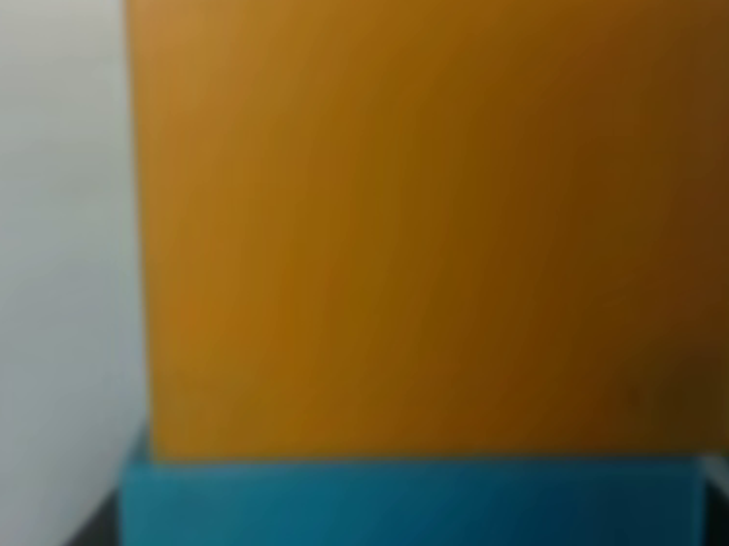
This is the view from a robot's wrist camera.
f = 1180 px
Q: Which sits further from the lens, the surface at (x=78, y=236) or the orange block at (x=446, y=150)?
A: surface at (x=78, y=236)
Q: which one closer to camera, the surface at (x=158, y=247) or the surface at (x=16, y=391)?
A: surface at (x=158, y=247)
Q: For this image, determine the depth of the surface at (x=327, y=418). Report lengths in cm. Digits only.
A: 9.2
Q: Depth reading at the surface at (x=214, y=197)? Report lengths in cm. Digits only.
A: 8.6
